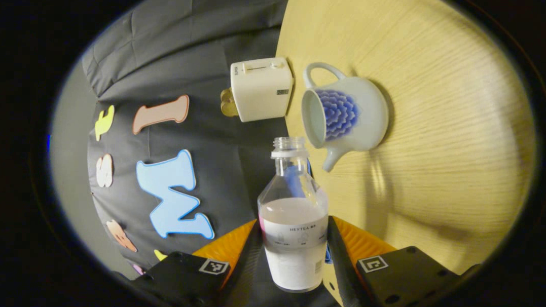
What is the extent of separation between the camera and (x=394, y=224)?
120mm

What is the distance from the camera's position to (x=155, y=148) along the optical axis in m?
0.532

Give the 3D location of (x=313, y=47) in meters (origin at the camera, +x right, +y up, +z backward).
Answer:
(0.065, 0.210, -0.220)

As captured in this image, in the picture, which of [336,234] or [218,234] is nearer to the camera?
[336,234]

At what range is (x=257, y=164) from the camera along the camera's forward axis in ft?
1.798

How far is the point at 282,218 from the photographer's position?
0.105m

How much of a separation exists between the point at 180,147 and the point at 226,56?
410 millimetres

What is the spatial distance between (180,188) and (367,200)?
581 mm

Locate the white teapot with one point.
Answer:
(346, 113)

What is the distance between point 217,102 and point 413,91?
61.2cm

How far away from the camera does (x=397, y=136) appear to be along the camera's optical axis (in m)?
0.111

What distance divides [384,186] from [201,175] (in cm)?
54.0

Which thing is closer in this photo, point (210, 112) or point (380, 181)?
point (380, 181)

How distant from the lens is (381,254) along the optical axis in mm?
62

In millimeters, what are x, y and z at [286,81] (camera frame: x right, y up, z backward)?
(28, 195, -352)

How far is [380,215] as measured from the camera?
144 mm

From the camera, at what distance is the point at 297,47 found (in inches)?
11.30

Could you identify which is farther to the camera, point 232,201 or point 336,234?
point 232,201

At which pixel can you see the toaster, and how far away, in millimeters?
[261, 88], 357 millimeters
